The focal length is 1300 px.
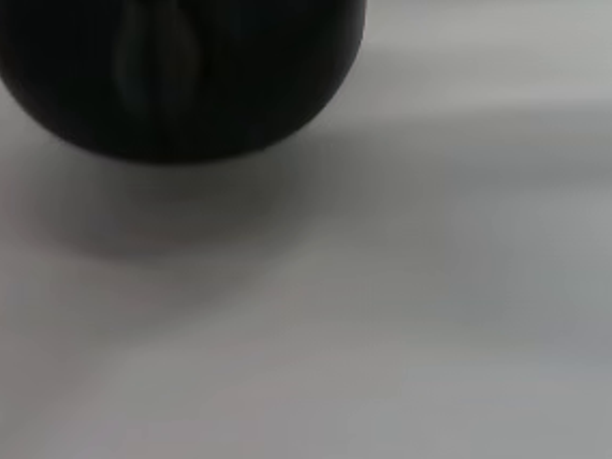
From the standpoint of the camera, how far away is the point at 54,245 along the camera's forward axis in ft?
1.52

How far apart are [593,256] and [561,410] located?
8.2 centimetres

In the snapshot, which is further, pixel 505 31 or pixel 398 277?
pixel 505 31

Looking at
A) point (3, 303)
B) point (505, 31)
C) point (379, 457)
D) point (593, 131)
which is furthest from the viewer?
point (505, 31)

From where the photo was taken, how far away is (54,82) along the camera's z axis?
0.42 metres

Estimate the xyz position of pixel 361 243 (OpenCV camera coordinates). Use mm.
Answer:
(20, 5, 458)

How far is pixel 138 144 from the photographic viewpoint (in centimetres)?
42.8

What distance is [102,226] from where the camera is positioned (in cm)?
47.5

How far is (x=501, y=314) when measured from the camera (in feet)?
1.38

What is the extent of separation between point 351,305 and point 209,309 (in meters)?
0.05

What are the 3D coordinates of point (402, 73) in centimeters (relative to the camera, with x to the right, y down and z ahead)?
(4.2, -6.7, 56.9)

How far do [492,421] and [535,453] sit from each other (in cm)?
1.7

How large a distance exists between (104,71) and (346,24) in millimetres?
86

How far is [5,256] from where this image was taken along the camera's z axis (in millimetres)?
461

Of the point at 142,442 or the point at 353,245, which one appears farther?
the point at 353,245

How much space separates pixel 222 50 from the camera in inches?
16.05

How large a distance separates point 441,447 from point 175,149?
0.13 metres

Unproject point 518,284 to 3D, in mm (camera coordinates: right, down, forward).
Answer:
(70, 18, 433)

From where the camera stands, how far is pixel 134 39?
39.8cm

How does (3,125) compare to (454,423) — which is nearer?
(454,423)

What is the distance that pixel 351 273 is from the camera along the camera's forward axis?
1.454 feet

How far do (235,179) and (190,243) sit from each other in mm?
46

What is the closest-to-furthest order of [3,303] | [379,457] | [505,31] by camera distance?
[379,457] → [3,303] → [505,31]
